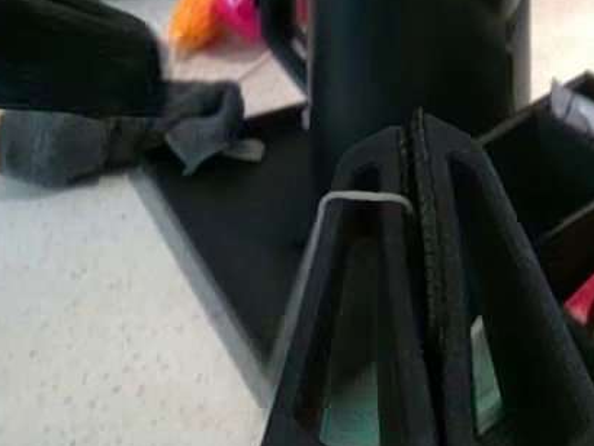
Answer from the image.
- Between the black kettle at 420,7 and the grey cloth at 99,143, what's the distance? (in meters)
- roughly 0.258 m
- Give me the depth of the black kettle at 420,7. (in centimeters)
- roughly 45.2 cm
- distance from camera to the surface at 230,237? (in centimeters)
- roughly 55.6 cm
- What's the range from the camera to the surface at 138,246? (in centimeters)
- roughly 56.6 cm
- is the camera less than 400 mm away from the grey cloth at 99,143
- no
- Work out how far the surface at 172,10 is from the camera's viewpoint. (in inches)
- roughly 33.8 in
